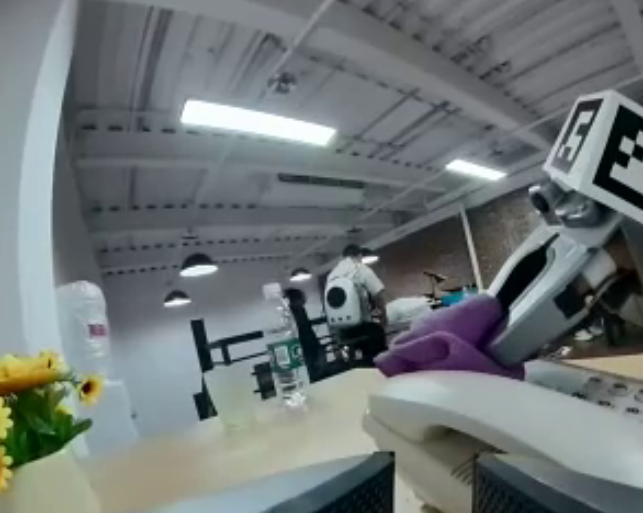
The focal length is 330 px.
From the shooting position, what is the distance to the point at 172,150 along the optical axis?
3434 millimetres

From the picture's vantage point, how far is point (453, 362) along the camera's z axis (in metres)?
0.192

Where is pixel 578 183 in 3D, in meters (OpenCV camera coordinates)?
(0.132, -0.045, 0.141)

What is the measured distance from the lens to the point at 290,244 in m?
5.949

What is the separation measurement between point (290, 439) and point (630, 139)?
47.0cm

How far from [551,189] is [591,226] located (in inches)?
1.80

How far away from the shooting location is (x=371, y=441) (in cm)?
33.6

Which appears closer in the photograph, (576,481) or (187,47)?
(576,481)

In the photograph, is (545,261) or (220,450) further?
(220,450)

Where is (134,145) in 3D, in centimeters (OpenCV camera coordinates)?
(-186.1, -109.6, 326.1)

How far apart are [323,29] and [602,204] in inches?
96.48

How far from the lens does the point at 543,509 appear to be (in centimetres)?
4.8

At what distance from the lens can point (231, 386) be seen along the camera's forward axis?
1.774 feet

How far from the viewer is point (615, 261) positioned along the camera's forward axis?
147 millimetres

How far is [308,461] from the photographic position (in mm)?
324

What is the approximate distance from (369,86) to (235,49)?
1.269m

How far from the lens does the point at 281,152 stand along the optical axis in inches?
156.20

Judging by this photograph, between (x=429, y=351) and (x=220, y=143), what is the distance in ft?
12.662

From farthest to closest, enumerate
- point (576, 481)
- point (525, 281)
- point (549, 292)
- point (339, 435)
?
point (339, 435) → point (525, 281) → point (549, 292) → point (576, 481)

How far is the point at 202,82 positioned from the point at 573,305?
3.326 m

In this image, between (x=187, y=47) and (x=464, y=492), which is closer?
(x=464, y=492)

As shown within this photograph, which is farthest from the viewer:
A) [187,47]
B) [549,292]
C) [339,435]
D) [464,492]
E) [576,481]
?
[187,47]

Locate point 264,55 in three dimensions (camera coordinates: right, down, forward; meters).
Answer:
(-0.530, -1.632, 2.654)
